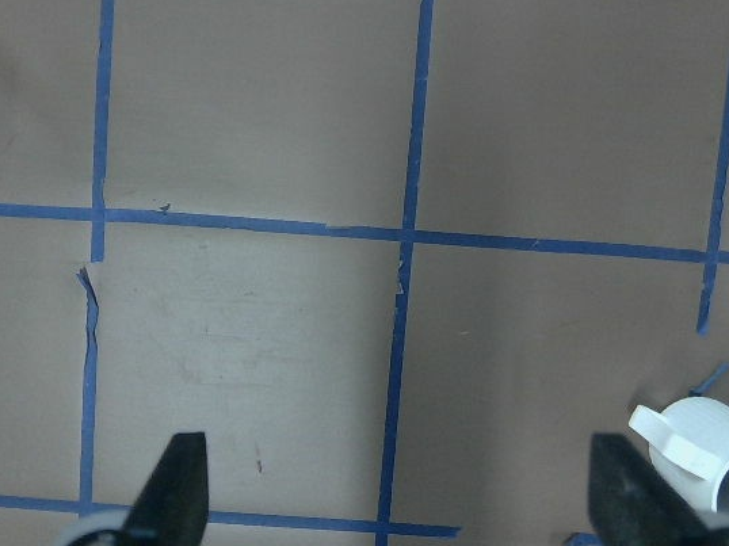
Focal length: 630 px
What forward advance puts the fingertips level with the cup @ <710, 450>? 254 mm
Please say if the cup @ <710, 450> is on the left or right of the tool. Right
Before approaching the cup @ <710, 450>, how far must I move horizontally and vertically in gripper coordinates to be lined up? 237 mm right, 125 mm down
